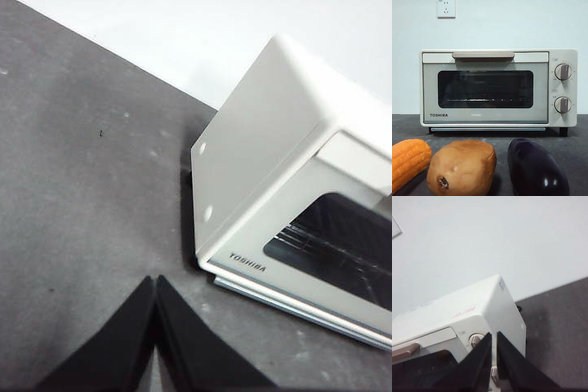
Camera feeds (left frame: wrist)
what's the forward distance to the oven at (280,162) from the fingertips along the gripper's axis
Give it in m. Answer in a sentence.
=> To be level with the oven at (280,162), the gripper must still advance 0.180 metres.
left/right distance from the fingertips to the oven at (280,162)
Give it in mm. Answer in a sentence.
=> In the left-right direction, the oven at (280,162) is displaced from the claw by 98 millimetres to the right.
